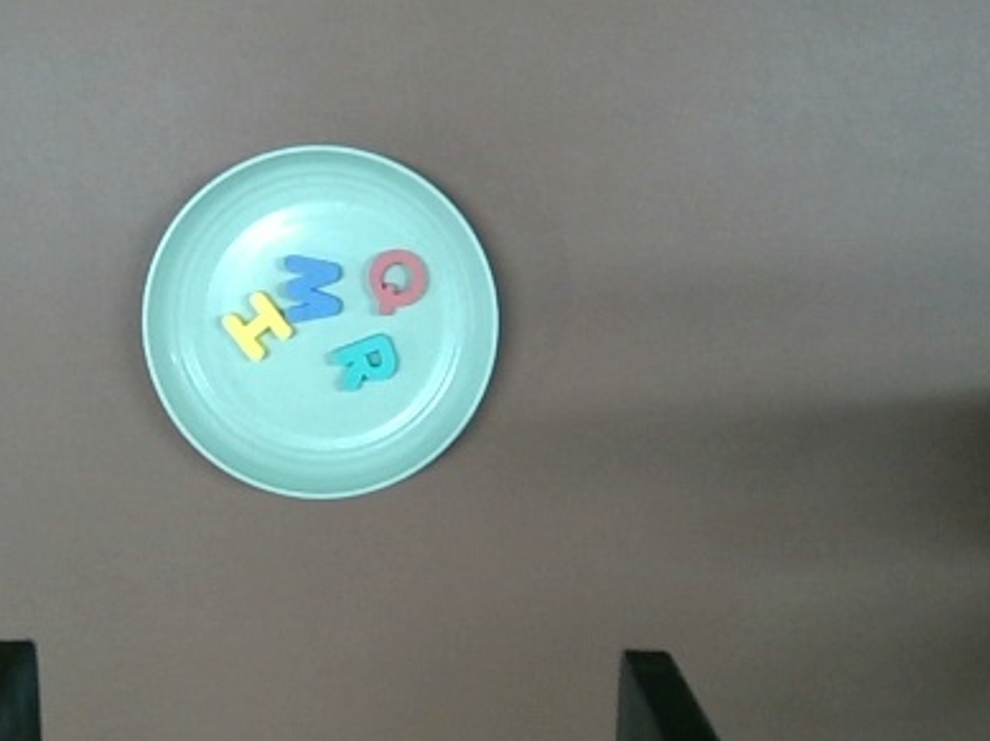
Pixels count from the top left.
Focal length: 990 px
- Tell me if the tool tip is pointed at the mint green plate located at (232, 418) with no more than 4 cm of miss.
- no
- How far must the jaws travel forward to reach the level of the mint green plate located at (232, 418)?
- approx. 41.0 cm
